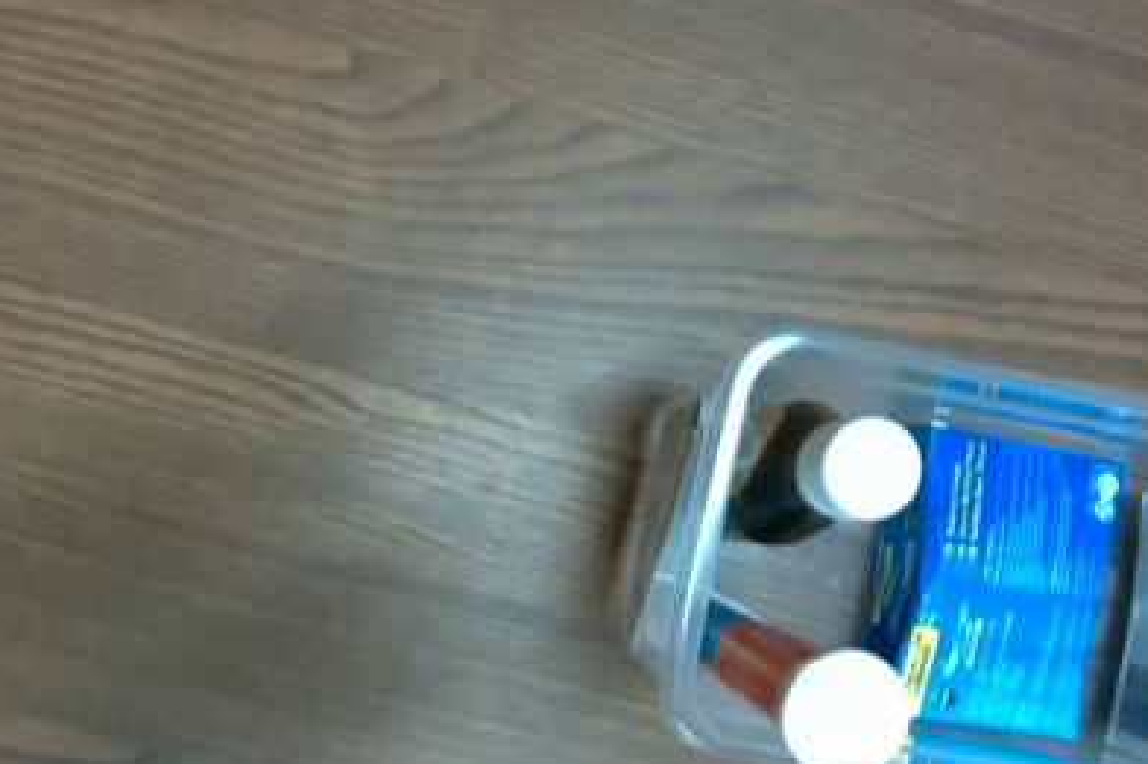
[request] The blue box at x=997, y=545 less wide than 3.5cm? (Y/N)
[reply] N
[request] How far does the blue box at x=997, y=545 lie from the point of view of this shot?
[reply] around 35.5cm
